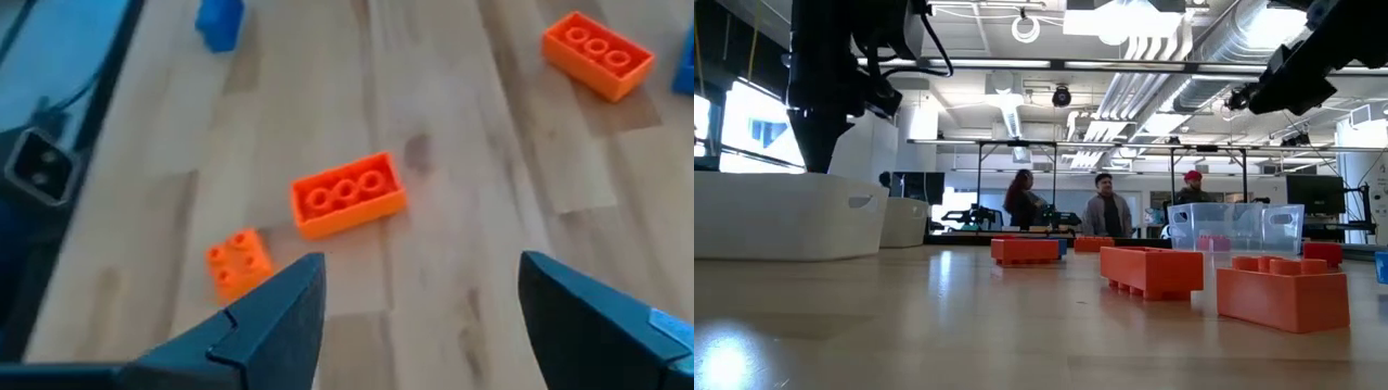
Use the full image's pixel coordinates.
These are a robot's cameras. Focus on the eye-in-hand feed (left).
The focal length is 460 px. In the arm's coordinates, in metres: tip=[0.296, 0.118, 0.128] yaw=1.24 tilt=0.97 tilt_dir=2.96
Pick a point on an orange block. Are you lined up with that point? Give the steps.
Orange block: pixel (348, 195)
Where the gripper would land if it went straight down: (466, 387)
Gap right in the picture ≈ -0.057 m
Gap up in the picture ≈ 0.104 m
Picture right, in the arm's axes = (cos(yaw), sin(yaw)) = (cos(1.24), sin(1.24)) = (0.325, 0.946)
Picture up, in the arm's axes = (-sin(yaw), cos(yaw)) = (-0.946, 0.325)
Move = gap right · picture right + gap up · picture up = -0.057 · (0.325, 0.946) + 0.104 · (-0.946, 0.325) = (-0.117, -0.020) m
Target = tip + move = (0.296, 0.118) + (-0.117, -0.020) = (0.179, 0.098) m
Length of the move = √((-0.117)² + (-0.020)²) = 0.119 m
Lined up (within 0.02 m)? 0.119 ≥ 0.02, so no
